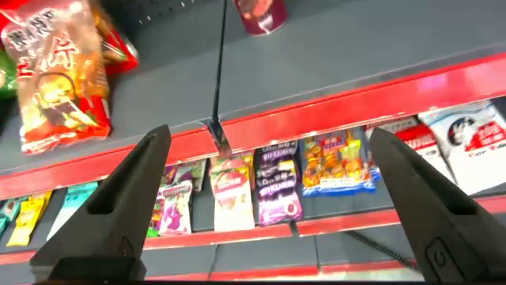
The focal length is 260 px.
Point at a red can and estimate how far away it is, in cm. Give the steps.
Location: (264, 15)
Opposite edges: (241, 17), (286, 17)
Size in pixels = 286 − 241 = 45 px
True size ≈ 6.1 cm
Distance = focal length × true size ÷ size in pixels = 260 × 6.1 ÷ 45 = 35.2 cm
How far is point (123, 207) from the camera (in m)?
0.079
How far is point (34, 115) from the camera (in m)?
0.345
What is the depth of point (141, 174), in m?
0.091
